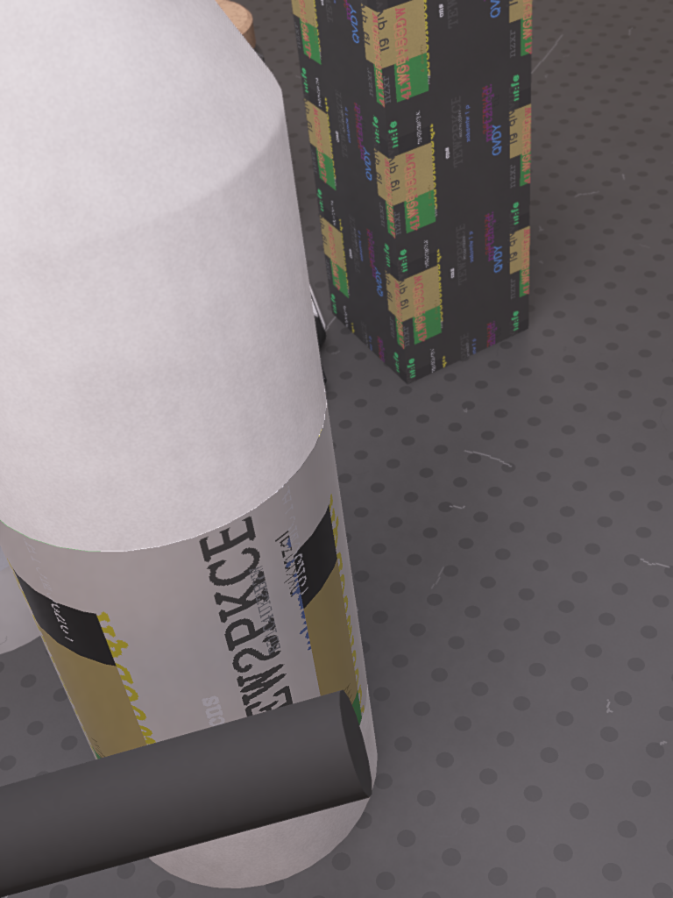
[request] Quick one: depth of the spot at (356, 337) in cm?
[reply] Roughly 55.4 cm
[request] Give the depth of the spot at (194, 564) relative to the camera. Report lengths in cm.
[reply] Roughly 25.6 cm
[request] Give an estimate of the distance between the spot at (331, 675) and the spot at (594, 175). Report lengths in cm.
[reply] Roughly 41.5 cm
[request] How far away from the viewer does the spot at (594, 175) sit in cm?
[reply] Roughly 64.0 cm
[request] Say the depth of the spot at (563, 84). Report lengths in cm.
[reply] Roughly 72.4 cm
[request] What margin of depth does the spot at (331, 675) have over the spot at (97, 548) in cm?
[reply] Roughly 6.4 cm
